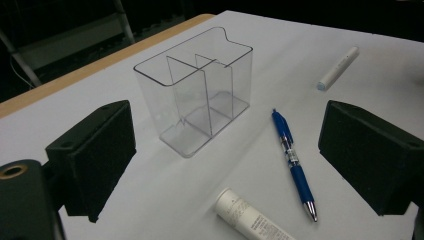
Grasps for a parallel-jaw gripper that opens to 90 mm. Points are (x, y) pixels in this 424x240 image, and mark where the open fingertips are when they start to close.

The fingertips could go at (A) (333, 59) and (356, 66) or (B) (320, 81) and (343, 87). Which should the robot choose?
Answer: A

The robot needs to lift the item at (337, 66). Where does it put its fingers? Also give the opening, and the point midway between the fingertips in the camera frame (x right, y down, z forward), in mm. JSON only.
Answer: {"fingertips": [[328, 64], [350, 71]], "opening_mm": 36, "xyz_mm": [214, -86, 359]}

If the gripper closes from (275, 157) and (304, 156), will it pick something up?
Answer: Yes

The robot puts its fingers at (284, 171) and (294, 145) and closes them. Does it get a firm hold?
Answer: No

